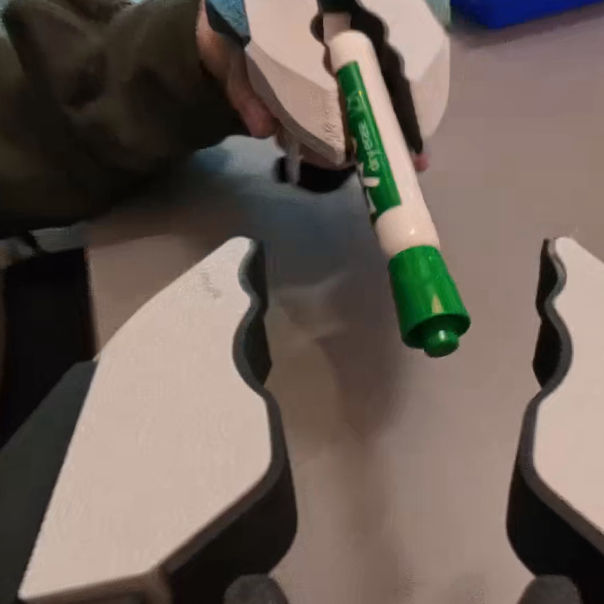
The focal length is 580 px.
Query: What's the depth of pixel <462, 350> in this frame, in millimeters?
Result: Somewhere near 261 mm.
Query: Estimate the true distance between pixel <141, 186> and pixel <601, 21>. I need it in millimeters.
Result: I'd say 379 mm.
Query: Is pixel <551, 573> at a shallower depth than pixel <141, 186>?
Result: Yes.
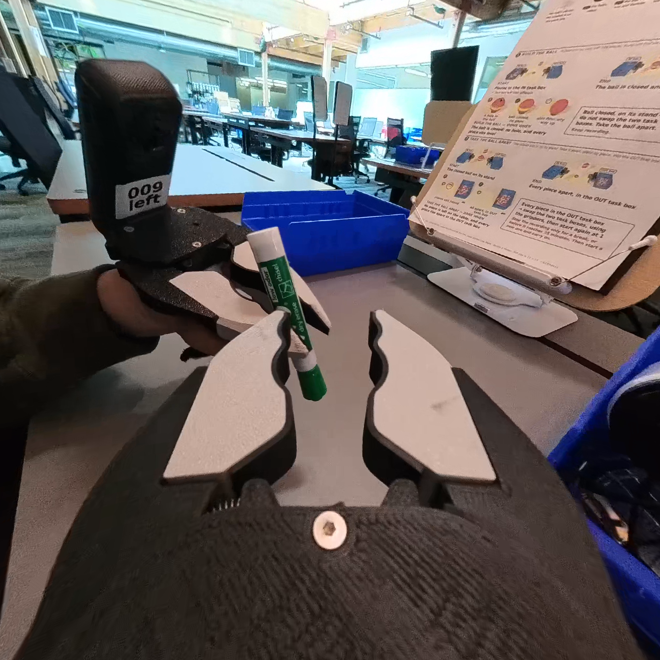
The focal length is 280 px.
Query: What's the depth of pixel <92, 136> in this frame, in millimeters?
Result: Somewhere near 144 mm.
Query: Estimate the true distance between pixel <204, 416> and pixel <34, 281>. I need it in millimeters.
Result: I'd say 262 mm.
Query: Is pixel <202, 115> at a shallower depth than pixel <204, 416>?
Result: No.
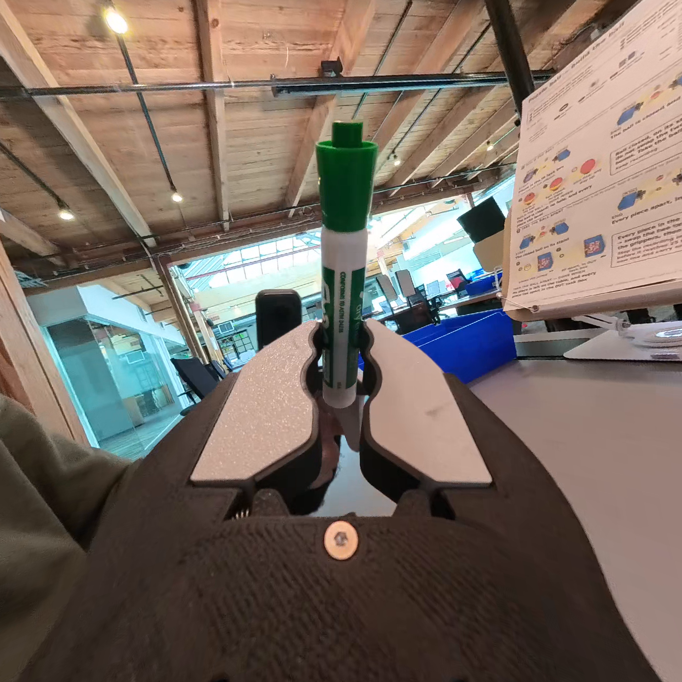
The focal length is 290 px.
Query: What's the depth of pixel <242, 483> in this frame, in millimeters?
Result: Somewhere near 63 mm.
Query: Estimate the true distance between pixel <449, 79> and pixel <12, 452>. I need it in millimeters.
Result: I'd say 4515 mm.
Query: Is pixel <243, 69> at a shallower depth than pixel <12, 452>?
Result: No.
